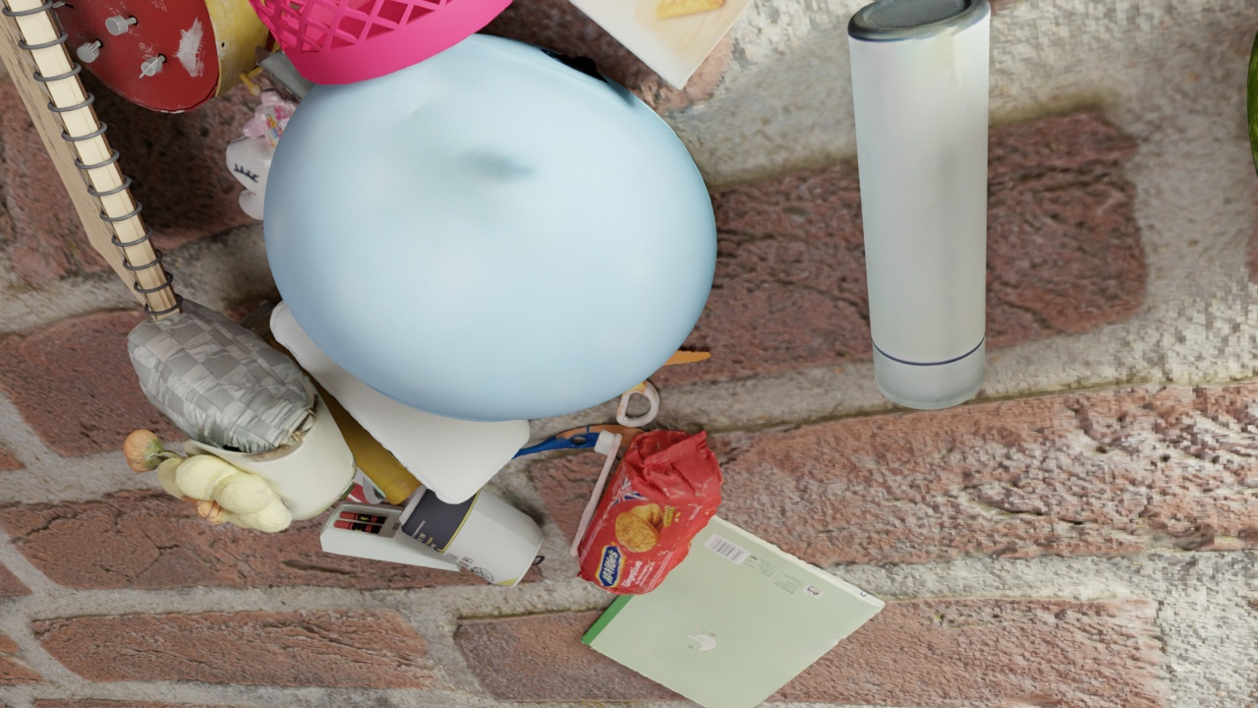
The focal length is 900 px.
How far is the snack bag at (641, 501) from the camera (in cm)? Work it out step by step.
Edges: (699, 431), (617, 594)
True size across the view ≈ 14.3 cm
Size in pixels = √((699 − 617)² + (594 − 431)²) = 182 px
Distance from the camera = focal length × true size ÷ size in pixels = 900 × 14.3 ÷ 182 = 70.7 cm
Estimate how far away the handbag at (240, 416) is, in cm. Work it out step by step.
Edges: (128, 335), (349, 487)
True size across the view ≈ 19.0 cm
Size in pixels = √((349 − 128)² + (487 − 335)²) = 268 px
Distance from the camera = focal length × true size ÷ size in pixels = 900 × 19.0 ÷ 268 = 63.8 cm
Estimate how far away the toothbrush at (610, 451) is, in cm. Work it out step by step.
Edges: (612, 432), (571, 555)
True size across the view ≈ 10.7 cm
Size in pixels = √((612 − 571)² + (555 − 432)²) = 130 px
Distance from the camera = focal length × true size ÷ size in pixels = 900 × 10.7 ÷ 130 = 74.1 cm
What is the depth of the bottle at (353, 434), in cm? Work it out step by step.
Edges: (253, 310), (407, 498)
True size across the view ≈ 19.5 cm
Size in pixels = √((407 − 253)² + (498 − 310)²) = 243 px
Distance from the camera = focal length × true size ÷ size in pixels = 900 × 19.5 ÷ 243 = 72.2 cm
